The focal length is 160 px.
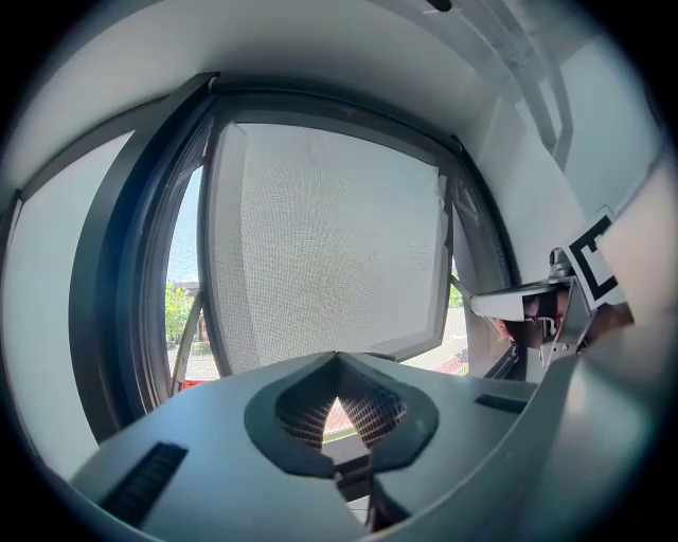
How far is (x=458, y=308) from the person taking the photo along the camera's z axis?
1.979 feet

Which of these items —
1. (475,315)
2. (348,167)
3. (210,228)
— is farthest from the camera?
(475,315)

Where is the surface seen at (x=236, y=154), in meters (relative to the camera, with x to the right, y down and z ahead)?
(-0.267, -0.302, 0.319)

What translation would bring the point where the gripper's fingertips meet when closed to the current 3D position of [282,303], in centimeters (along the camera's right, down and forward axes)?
(-15.8, 3.5, 29.3)

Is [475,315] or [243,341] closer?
[243,341]

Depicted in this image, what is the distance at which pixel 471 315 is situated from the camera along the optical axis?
0.529 m

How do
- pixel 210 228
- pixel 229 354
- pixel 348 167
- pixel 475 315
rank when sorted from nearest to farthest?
pixel 210 228, pixel 229 354, pixel 348 167, pixel 475 315

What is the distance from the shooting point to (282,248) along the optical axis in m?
0.390

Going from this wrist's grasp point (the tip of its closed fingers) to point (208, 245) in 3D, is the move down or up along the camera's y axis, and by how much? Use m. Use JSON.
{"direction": "up", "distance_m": 0.111}

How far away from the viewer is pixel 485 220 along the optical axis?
1.354ft

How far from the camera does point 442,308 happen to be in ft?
1.905

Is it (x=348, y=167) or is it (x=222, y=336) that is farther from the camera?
(x=348, y=167)

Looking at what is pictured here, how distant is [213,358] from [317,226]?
44.3 cm

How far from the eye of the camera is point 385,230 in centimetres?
48.7

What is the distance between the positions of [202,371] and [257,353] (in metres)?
0.154

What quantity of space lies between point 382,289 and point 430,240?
27.5cm

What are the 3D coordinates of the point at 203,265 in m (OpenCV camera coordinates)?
(-0.308, -0.011, 0.300)

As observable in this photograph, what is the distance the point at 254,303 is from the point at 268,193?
0.284 metres

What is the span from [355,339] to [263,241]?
39.7 centimetres

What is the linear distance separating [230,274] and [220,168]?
27.2 centimetres

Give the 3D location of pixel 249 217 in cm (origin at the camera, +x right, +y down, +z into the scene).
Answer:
(-22.2, -13.0, 35.5)

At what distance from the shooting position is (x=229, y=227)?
0.340 metres

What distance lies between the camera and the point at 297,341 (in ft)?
1.395

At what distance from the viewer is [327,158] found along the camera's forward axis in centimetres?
40.5

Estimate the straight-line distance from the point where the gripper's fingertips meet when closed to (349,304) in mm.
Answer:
363

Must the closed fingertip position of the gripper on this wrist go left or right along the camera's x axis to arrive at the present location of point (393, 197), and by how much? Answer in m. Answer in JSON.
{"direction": "right", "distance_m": 0.171}
